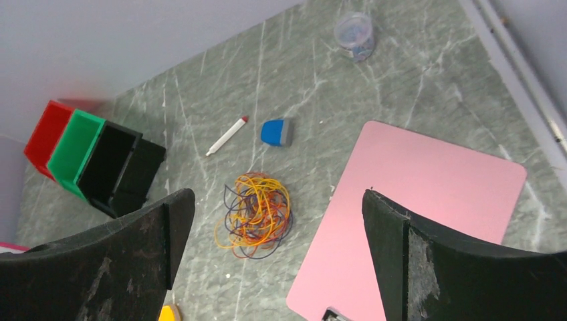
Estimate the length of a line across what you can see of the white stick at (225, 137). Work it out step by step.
Real size ≈ 11.0 cm
Edges: (206, 156), (247, 116)
Size in the image = sqrt((247 - 206)^2 + (156 - 116)^2) = 57 px
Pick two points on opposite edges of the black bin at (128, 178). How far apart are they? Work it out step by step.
Real size ≈ 13.4 cm
Edges: (89, 157), (150, 186)
Size in the image = sqrt((150 - 89)^2 + (186 - 157)^2) = 68 px
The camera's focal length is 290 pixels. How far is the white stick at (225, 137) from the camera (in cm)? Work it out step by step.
Distance = focal length * real size / size in the image = 290 * 11.0 / 57 = 56.0 cm
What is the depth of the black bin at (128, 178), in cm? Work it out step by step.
Distance = focal length * real size / size in the image = 290 * 13.4 / 68 = 57.1 cm
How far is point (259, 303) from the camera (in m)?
0.45
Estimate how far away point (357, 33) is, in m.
0.46
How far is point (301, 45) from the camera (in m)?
0.56
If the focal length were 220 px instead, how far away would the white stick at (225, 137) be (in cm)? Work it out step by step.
Distance = focal length * real size / size in the image = 220 * 11.0 / 57 = 42.5 cm
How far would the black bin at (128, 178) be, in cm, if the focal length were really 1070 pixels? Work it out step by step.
Distance = focal length * real size / size in the image = 1070 * 13.4 / 68 = 210.9 cm
